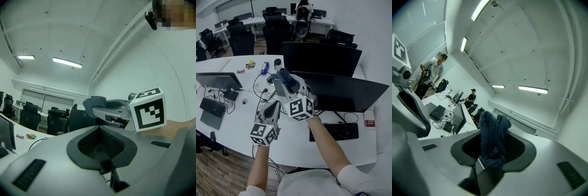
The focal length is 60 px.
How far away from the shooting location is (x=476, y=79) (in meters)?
4.62

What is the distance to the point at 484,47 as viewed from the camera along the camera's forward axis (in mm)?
2433

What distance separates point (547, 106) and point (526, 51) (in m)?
2.72

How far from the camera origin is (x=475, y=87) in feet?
15.31

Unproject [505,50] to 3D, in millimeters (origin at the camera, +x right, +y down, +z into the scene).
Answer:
(587, -1965, 1967)

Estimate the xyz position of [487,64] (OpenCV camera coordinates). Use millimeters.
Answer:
(-215, -2190, 3550)

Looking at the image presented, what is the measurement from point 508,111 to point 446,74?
4.95m

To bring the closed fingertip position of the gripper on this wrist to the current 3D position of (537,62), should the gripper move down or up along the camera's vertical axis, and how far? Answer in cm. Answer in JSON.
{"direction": "up", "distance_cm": 132.1}

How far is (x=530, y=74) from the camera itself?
6.679ft

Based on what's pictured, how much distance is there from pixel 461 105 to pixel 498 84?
3981 millimetres

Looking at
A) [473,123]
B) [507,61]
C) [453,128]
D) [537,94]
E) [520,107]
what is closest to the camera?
[453,128]

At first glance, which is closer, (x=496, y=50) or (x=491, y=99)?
(x=496, y=50)

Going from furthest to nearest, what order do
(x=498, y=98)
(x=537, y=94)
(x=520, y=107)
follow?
(x=498, y=98), (x=520, y=107), (x=537, y=94)

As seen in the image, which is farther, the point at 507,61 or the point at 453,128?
the point at 507,61

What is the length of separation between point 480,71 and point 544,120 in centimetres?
542.9

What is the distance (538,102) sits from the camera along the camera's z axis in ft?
8.34

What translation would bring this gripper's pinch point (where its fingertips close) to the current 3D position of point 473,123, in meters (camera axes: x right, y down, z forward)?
(-0.451, 0.622, 1.376)

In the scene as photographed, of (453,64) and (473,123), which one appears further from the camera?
(453,64)

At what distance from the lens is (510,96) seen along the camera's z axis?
440.1 cm

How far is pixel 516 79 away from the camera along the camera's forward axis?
9.528ft

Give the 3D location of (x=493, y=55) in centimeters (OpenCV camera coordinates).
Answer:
(13.2, -217.3, 257.1)

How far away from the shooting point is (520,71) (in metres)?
2.30

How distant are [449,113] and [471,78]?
394.4 centimetres

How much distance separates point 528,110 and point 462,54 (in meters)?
5.85

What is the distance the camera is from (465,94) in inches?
168.58

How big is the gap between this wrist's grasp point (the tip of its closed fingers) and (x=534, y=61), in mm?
2485

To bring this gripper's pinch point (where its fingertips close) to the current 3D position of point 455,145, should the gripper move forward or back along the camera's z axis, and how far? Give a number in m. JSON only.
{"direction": "back", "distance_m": 0.058}
